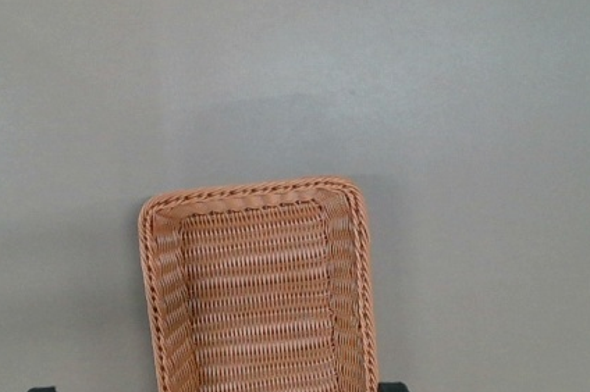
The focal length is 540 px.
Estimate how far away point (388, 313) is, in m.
0.642
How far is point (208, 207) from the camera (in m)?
0.605
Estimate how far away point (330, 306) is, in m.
0.635
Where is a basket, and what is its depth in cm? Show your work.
Position in the image: (256, 268)
Endpoints: (154, 343), (371, 321)
Size in the image = √((371 - 154)² + (343 - 321)²) = 218 px
Real size ≈ 23.7 cm
Depth = focal length · real size / size in the image = 540 · 23.7 / 218 = 58.7 cm
